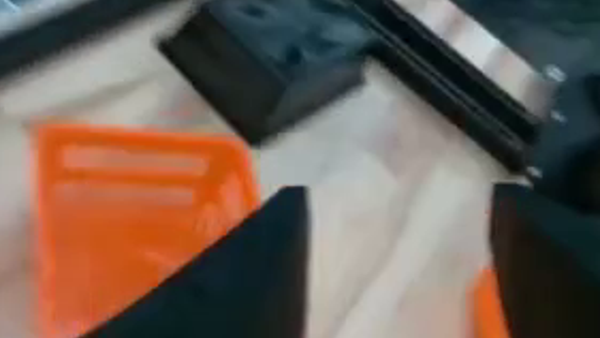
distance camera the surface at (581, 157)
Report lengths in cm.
approximately 57.6 centimeters
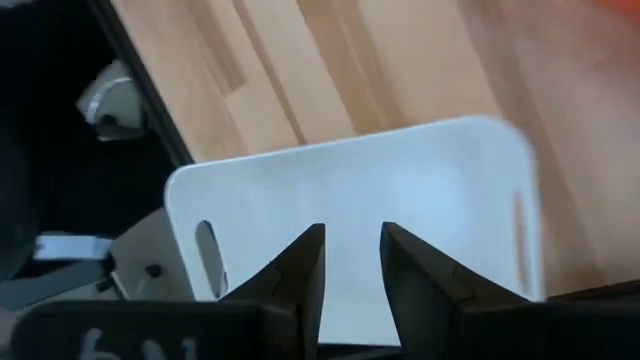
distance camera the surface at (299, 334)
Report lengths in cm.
approximately 6.0 centimeters
